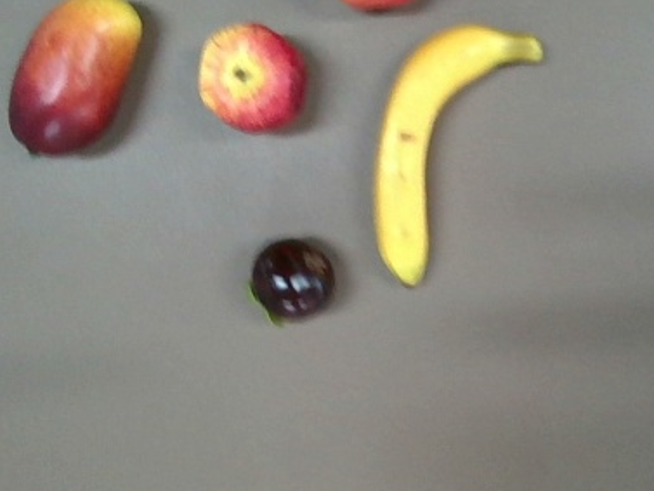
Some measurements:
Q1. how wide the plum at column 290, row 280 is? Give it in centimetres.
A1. about 5.8 centimetres

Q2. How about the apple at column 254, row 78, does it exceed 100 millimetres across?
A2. no

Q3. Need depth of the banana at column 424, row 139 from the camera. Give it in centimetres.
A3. about 46.0 centimetres

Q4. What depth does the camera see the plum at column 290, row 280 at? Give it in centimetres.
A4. about 46.6 centimetres

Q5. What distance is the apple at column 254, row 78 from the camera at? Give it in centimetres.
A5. about 42.8 centimetres

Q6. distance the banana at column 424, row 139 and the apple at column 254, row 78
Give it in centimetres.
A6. about 11.8 centimetres

